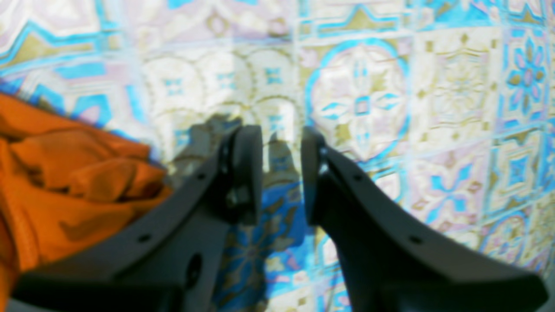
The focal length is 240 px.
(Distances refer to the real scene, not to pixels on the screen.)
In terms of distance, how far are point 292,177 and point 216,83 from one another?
3.02 inches

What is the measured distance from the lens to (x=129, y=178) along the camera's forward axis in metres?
0.120

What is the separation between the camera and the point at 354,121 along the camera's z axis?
166 millimetres

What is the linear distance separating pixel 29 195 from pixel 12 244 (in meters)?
0.035

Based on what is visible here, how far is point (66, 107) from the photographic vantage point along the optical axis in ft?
0.390

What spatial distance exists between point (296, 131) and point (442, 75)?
0.125 metres

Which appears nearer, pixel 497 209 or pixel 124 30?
pixel 124 30

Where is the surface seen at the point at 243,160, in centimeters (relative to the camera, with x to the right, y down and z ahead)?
(-1.3, 0.1, 9.1)

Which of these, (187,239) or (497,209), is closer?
(187,239)

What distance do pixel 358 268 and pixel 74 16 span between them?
16.2cm

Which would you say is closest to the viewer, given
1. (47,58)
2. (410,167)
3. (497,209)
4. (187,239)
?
(187,239)

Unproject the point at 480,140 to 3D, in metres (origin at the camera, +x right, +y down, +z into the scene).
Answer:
(0.179, -0.014, 0.208)

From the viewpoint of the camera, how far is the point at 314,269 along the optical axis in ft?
0.610

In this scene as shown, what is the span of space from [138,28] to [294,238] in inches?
6.26

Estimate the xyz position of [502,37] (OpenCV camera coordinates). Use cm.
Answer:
(18.1, -9.6, 18.8)

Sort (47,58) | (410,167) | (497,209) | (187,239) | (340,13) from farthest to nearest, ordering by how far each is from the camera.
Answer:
1. (497,209)
2. (410,167)
3. (340,13)
4. (47,58)
5. (187,239)

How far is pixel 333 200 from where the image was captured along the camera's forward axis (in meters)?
0.087

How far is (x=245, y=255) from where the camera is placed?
0.167m

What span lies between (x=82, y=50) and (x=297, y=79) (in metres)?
0.113

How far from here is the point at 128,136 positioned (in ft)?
0.425

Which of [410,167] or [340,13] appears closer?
[340,13]

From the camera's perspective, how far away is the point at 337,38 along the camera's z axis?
0.150 m

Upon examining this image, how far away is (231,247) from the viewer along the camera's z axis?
16.2 centimetres
